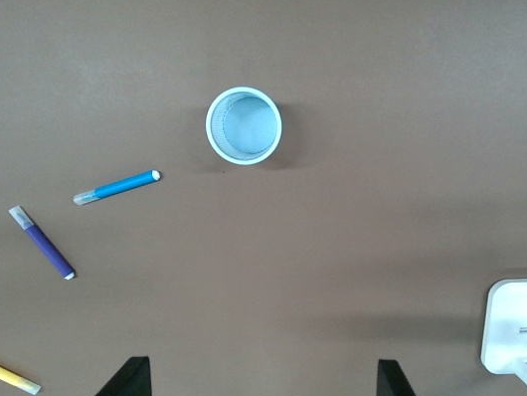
Input: right of the claw: the blue cup at (244, 123)?
Output: no
Input: As the gripper's camera sees it, which way, up or down, to aim at the blue cup at (244, 123)?
Output: up
Input: how far is the blue cup at (244, 123) in front of gripper along the direction its pointing
Output: 16.0 in
